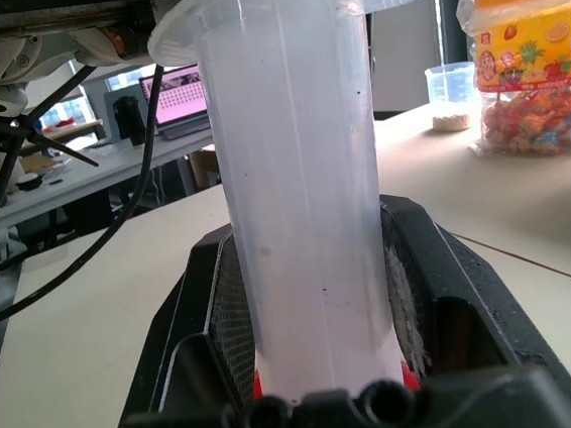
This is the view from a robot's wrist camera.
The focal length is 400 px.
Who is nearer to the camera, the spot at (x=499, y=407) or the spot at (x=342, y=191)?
the spot at (x=499, y=407)
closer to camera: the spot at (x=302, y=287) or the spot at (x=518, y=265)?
the spot at (x=302, y=287)
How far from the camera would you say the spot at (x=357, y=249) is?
approx. 81mm
